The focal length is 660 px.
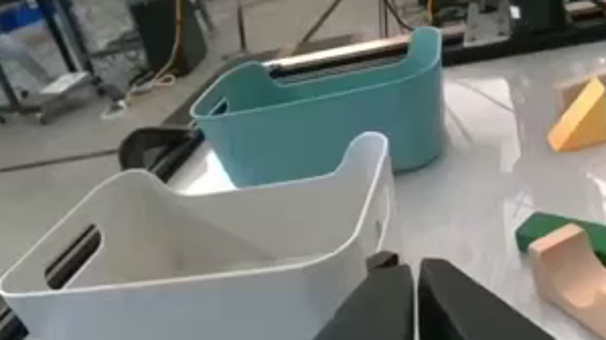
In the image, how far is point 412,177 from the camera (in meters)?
0.49

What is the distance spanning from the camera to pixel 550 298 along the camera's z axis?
332 mm

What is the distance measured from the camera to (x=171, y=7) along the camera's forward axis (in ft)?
15.62

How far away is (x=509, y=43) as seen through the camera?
0.67 metres

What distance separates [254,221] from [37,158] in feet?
11.33

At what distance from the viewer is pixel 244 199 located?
459 mm

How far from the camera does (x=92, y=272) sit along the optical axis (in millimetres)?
414

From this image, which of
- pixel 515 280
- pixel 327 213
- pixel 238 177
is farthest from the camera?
pixel 238 177

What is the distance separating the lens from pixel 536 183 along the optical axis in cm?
42.6

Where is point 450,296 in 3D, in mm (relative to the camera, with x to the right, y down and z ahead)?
(20, 17, 87)

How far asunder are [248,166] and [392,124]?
13.5 centimetres

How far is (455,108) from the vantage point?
57.0 cm

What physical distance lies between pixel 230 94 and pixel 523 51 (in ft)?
0.99

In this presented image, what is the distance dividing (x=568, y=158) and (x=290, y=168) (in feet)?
0.75

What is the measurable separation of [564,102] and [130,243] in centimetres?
32.8

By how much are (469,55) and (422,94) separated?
0.20 metres

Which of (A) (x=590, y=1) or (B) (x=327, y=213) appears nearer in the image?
(B) (x=327, y=213)

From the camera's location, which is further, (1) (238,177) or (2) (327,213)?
(1) (238,177)

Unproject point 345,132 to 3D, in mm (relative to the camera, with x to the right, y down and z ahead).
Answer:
(36, -31, 532)

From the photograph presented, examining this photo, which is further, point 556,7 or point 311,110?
point 556,7

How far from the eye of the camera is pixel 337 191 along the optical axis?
17.20 inches

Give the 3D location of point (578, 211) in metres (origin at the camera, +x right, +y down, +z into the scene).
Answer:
(0.167, 0.025, 0.385)

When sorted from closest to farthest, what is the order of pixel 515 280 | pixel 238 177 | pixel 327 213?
pixel 515 280 → pixel 327 213 → pixel 238 177
